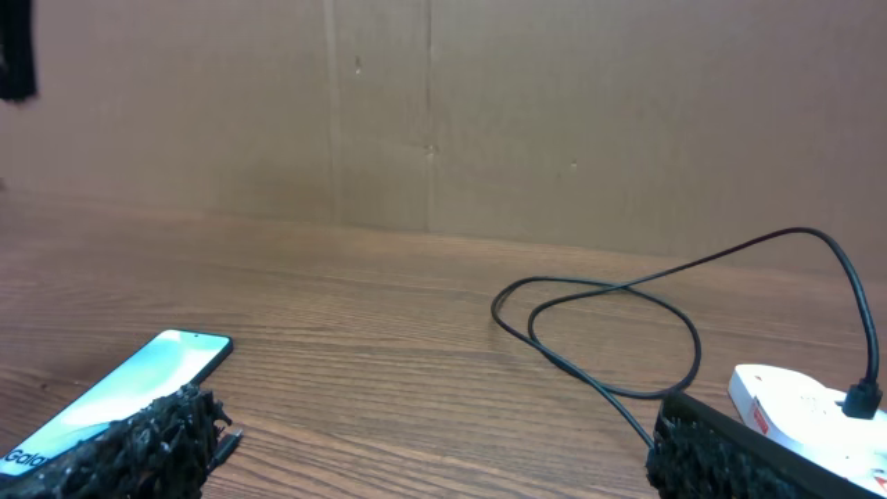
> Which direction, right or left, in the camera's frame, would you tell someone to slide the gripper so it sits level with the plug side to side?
right
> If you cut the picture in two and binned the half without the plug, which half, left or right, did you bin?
left
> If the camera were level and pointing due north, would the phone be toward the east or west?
west
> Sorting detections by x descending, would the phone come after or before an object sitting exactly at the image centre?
after
